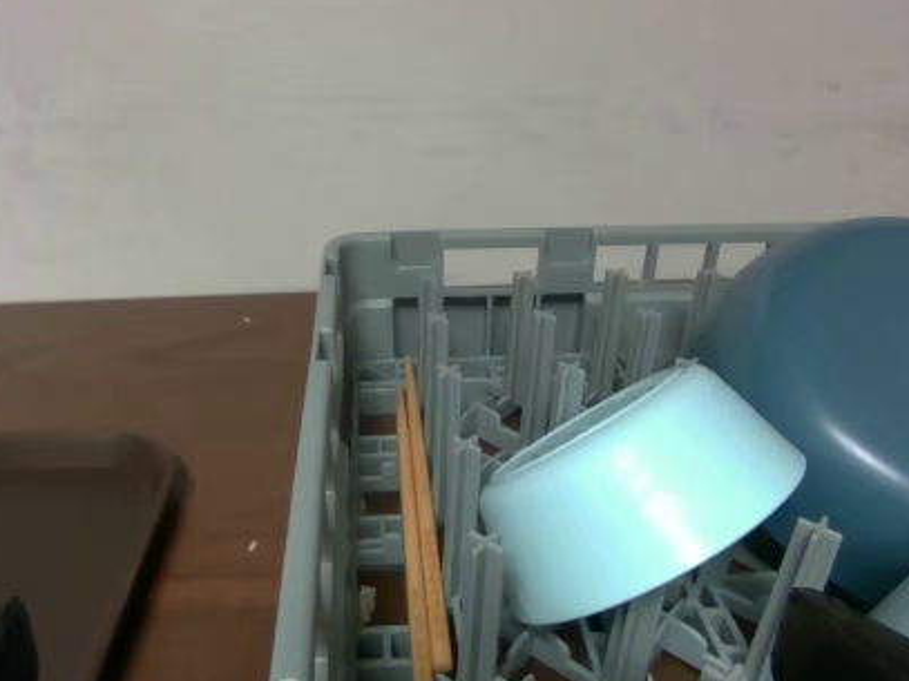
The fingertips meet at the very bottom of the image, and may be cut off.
How far forward, along the gripper's axis, is the rack at column 307, row 574 from the tips of the jaws in m? Leave out the unit.
0.088
Right or left: which way to slide the gripper toward the rack at column 307, row 574?
left
